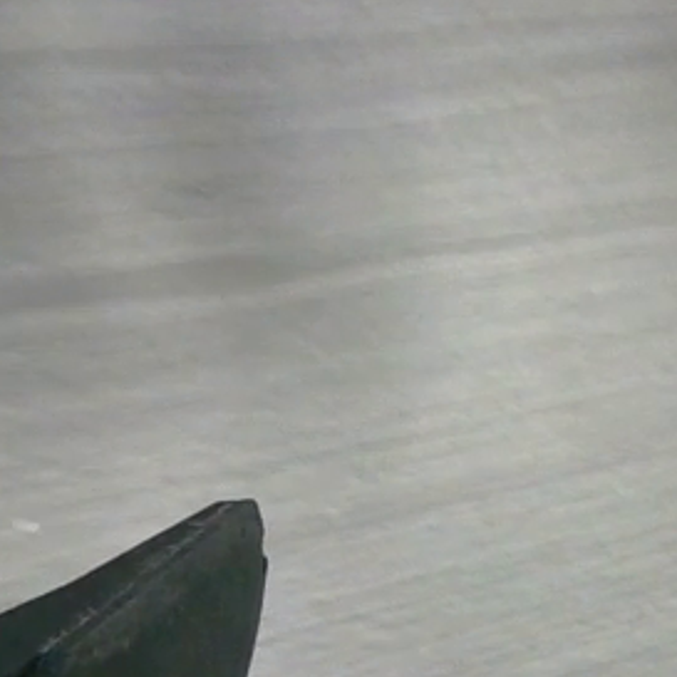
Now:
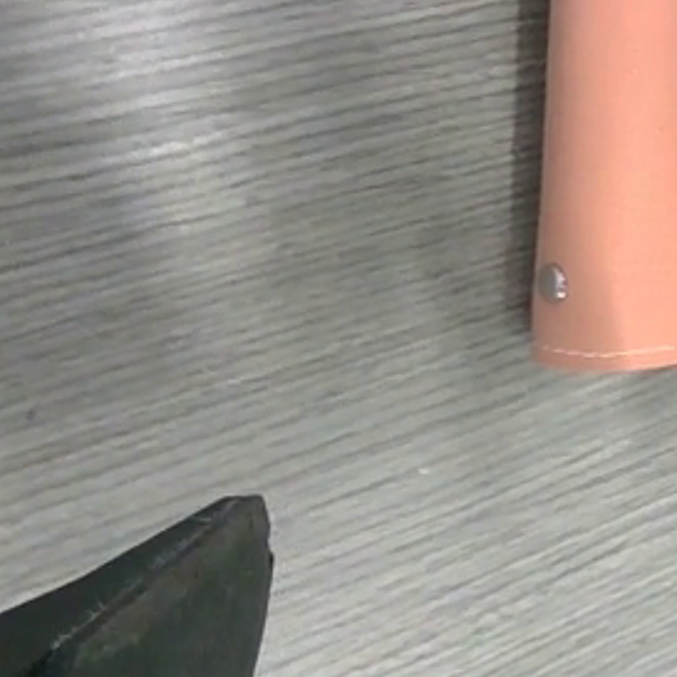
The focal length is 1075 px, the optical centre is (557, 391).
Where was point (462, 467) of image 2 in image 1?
[645, 490]
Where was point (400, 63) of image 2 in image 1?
[643, 219]
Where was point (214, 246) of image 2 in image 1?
[522, 320]
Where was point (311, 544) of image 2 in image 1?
[544, 528]
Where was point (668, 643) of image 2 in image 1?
out of view
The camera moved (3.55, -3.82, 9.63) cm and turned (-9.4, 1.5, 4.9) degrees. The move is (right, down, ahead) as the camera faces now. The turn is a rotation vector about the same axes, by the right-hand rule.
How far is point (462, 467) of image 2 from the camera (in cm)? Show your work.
In image 1: (645, 490)
Lens distortion: small
With the camera's turn undone = (645, 490) rotated by (9.4, -1.5, -4.9) degrees = (617, 307)
Shift in y = 307 - 467 = -160 px
Pixels from centre = 307 - 391 = -84 px
Depth = (focal length * move down - pixels from centre * move ahead) / shift = (1075 * (-3.82) - (-84) * 9.63) / (-160) = (-4106.5 - (-808.92)) / (-160) = -3297.58 / (-160) = 20.6 cm
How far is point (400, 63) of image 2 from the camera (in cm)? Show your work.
In image 1: (643, 219)
Lens distortion: small
With the camera's turn undone = (643, 219) rotated by (9.4, -1.5, -4.9) degrees = (594, 26)
Shift in x = 594 - 400 = 194 px
Pixels from centre = 594 - 557 = 37 px
Depth = (focal length * move right - pixels from centre * move ahead) / shift = (1075 * 3.55 - 37 * 9.63) / 194 = (3816.25 - 356.31) / 194 = 3459.94 / 194 = 17.8 cm
